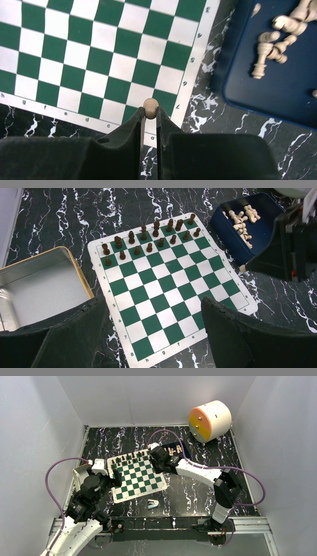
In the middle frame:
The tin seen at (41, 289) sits 34.0 centimetres from the gripper's fingertips.
